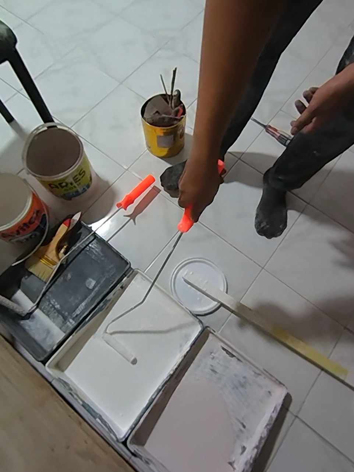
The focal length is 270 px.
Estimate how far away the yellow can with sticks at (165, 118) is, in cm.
95.3
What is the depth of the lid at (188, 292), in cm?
85.9
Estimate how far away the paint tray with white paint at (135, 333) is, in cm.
76.9
